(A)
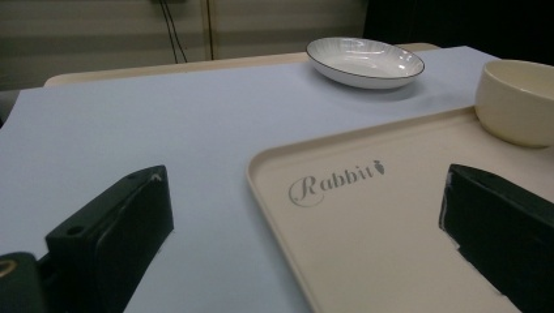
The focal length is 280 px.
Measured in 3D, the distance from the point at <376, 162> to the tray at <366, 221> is eight centimetres.
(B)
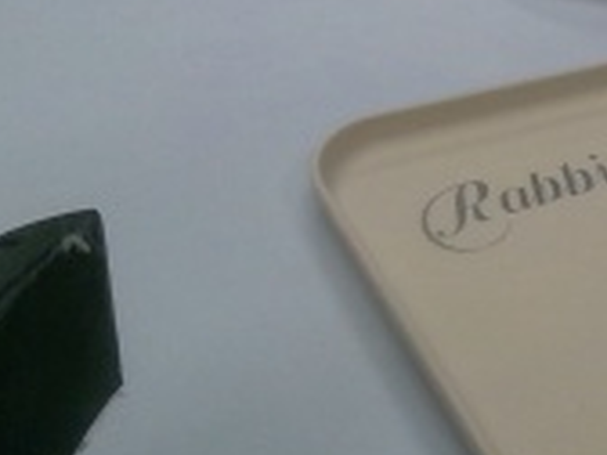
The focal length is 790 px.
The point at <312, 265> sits twenty-five centimetres from the camera.
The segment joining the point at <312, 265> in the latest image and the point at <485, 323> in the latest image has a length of six centimetres.
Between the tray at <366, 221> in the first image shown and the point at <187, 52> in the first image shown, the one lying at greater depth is the point at <187, 52> in the first image shown.
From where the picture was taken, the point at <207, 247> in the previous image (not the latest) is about twenty centimetres away.
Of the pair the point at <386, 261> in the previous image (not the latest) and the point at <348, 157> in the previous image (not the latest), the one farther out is the point at <348, 157> in the previous image (not the latest).
